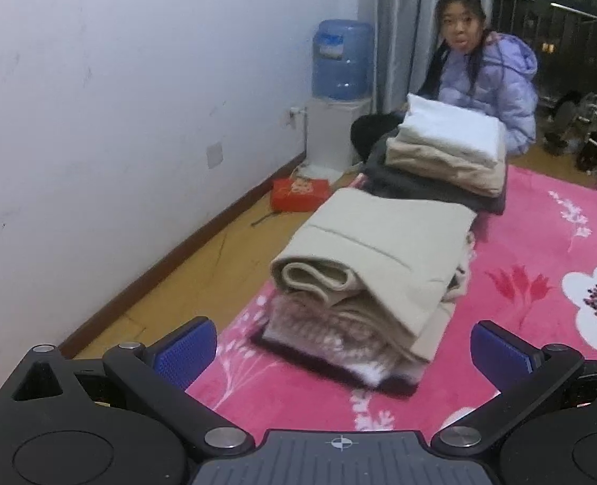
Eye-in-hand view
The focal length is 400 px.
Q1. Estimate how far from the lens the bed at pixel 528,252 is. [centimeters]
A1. Around 67.4 cm

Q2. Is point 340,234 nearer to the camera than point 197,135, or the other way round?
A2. Point 340,234

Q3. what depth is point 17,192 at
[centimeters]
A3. Around 77.5 cm

